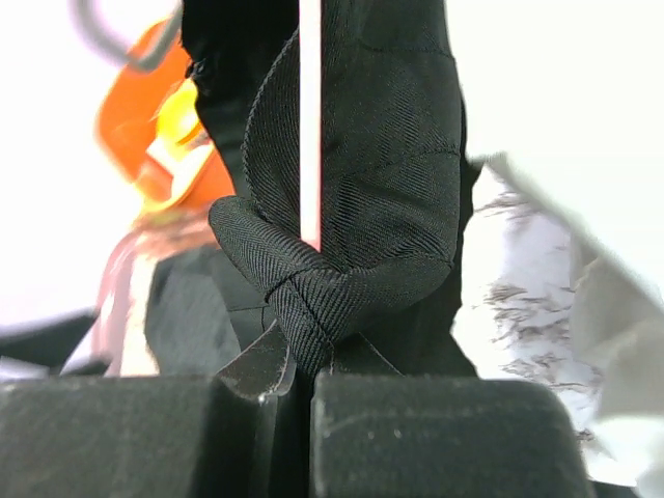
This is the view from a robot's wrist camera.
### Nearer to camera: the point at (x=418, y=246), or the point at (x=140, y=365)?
The point at (x=418, y=246)

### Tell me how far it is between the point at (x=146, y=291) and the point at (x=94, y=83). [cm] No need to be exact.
51 centimetres

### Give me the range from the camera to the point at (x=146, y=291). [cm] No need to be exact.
81 centimetres

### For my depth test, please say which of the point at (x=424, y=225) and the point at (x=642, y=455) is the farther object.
The point at (x=642, y=455)

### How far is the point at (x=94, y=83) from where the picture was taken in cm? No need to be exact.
92 centimetres

